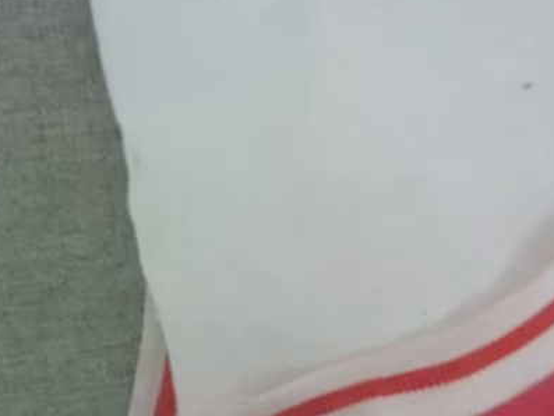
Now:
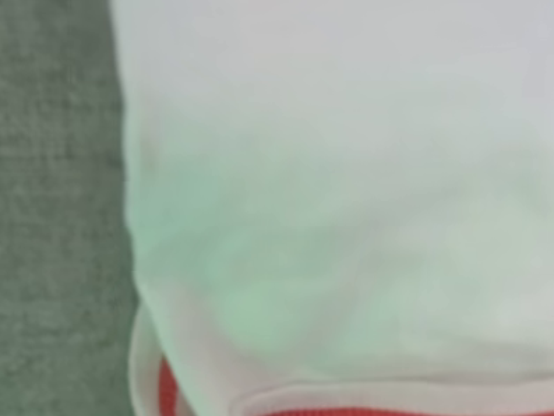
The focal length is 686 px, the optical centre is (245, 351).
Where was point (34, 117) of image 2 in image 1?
[66, 113]
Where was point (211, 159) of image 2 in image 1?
[180, 128]
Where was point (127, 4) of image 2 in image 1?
[121, 35]
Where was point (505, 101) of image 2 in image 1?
[388, 75]
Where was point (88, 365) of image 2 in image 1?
[107, 280]
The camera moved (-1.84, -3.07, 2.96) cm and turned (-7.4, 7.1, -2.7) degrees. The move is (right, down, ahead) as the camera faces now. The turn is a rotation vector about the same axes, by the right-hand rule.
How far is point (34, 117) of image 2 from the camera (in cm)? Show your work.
In image 1: (66, 113)
Lens distortion: small
Without the rotation = (66, 113) rotated by (7.4, -7.1, 2.7) degrees = (-27, -16)
Parallax in y = -16 - 117 = -133 px
Pixels from centre = -16 - 351 = -367 px
Depth = (focal length * move down - pixels from centre * move ahead) / parallax = (686 * (-3.07) - (-367) * 2.96) / (-133) = (-2106.02 - (-1086.32)) / (-133) = -1019.7 / (-133) = 7.7 cm
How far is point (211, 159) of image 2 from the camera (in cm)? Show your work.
In image 1: (180, 128)
Lens distortion: small
Without the rotation = (180, 128) rotated by (7.4, -7.1, 2.7) degrees = (100, 14)
Parallax in y = 14 - 159 = -145 px
Pixels from centre = 14 - 351 = -337 px
Depth = (focal length * move down - pixels from centre * move ahead) / parallax = (686 * (-3.07) - (-337) * 2.96) / (-145) = (-2106.02 - (-997.52)) / (-145) = -1108.5 / (-145) = 7.6 cm
